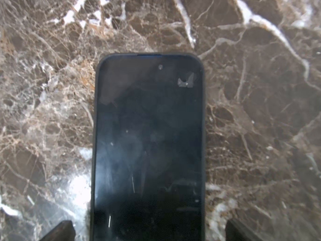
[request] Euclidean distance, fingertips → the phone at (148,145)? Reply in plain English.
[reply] The phone at (148,145) lies roughly 1.9 in from the fingertips.
